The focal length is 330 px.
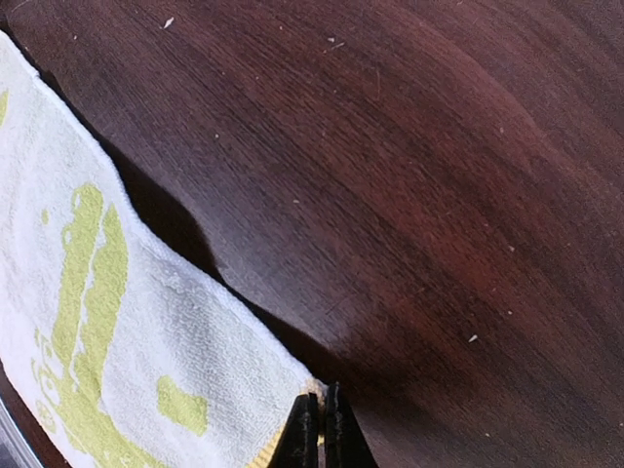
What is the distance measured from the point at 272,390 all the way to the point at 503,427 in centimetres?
8.0

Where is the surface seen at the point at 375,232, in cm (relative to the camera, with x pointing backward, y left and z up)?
(-9.2, -1.7, 0.0)

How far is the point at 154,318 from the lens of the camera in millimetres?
115

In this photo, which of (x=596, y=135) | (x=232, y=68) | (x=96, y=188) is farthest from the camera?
(x=96, y=188)

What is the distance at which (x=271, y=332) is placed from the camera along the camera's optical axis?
0.10 metres

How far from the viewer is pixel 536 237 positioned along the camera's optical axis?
79mm

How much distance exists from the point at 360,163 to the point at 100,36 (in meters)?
0.15

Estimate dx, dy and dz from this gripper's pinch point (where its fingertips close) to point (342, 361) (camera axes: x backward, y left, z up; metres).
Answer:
(-0.006, -0.006, 0.014)

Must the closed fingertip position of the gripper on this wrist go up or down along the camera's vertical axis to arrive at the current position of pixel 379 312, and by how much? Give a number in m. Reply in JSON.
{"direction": "up", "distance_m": 0.031}

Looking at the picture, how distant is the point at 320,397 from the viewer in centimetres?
9.4

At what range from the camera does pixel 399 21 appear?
8.5 cm

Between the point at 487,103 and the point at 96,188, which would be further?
the point at 96,188

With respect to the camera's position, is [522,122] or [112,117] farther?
[112,117]

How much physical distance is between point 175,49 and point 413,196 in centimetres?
10.5

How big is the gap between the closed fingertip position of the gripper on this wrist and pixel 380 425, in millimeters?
22

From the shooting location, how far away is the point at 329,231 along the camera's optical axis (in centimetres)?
9.6

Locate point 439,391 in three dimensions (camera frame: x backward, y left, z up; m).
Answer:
(-0.090, -0.038, -0.049)

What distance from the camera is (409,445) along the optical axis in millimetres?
93

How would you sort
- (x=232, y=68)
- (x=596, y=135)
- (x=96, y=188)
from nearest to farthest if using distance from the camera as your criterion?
(x=596, y=135), (x=232, y=68), (x=96, y=188)

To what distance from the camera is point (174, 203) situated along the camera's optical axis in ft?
0.36

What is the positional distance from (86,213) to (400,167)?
0.13 metres

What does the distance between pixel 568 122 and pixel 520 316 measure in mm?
59

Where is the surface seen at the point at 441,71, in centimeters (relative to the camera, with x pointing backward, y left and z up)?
(-8.3, -3.6, 4.6)

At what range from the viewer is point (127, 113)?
0.12 metres

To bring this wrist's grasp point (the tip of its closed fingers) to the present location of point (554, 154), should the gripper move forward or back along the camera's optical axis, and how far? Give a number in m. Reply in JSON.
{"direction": "back", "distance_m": 0.017}

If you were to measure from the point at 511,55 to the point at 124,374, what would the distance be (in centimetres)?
19.5

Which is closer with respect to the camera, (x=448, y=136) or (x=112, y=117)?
(x=448, y=136)
